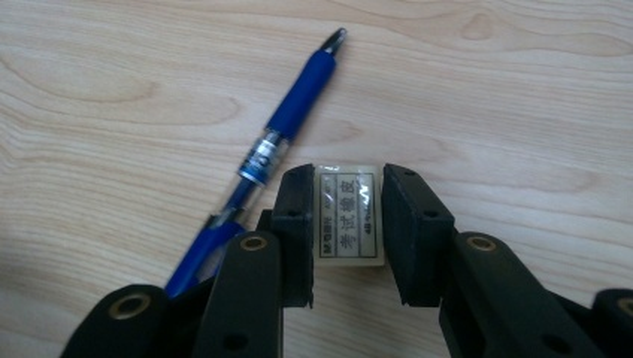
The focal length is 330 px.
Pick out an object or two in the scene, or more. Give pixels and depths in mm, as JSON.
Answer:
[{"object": "blue pen", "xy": [288, 127], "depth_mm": 121}, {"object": "wooden table", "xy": [523, 96], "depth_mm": 123}, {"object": "small wrapped eraser", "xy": [347, 217], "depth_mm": 94}]

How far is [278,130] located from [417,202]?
2.42 inches

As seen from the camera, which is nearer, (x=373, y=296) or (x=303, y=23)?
(x=373, y=296)

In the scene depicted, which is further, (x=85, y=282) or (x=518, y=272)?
(x=85, y=282)

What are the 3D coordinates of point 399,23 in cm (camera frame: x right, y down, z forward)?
(3.6, -6.8, 14.0)

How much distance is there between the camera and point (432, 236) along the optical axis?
0.238ft

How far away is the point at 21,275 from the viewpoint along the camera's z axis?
123 millimetres

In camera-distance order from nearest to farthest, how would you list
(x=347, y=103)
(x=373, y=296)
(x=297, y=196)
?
(x=297, y=196) < (x=373, y=296) < (x=347, y=103)

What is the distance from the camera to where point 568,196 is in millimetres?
110

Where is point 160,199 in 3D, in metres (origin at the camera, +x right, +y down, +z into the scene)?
(-0.061, 0.008, 0.127)

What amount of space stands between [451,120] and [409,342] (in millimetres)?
80

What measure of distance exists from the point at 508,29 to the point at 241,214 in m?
0.131

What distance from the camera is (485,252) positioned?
0.220 feet

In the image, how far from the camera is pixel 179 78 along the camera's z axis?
0.474 ft

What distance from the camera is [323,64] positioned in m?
0.127

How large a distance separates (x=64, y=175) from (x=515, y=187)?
0.177 meters

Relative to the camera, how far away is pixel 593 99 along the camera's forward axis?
0.120 metres

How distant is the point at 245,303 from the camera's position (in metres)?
0.055
